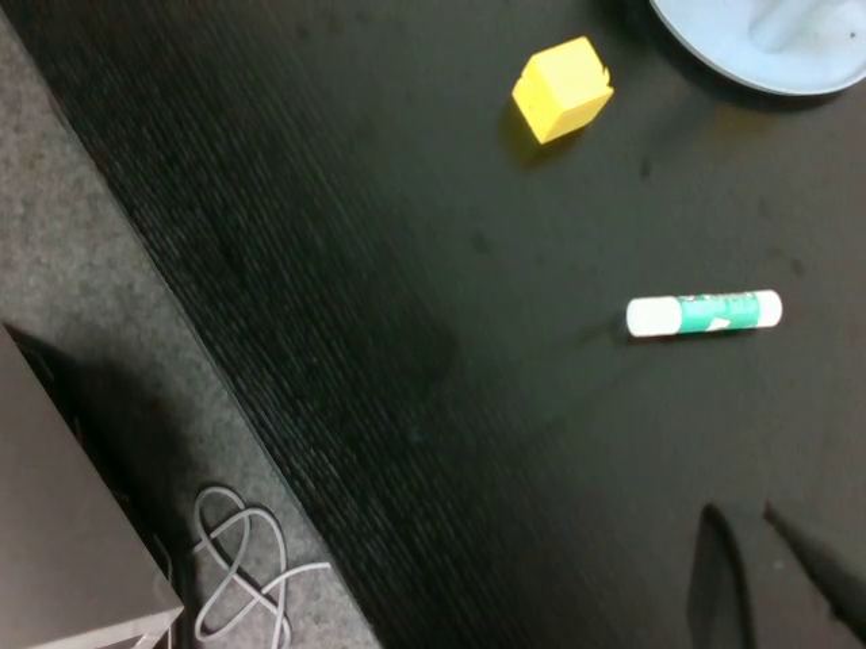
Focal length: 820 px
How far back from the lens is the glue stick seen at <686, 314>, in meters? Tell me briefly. Looks like 0.444m.
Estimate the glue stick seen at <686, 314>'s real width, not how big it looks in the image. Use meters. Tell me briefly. 0.020m or so.
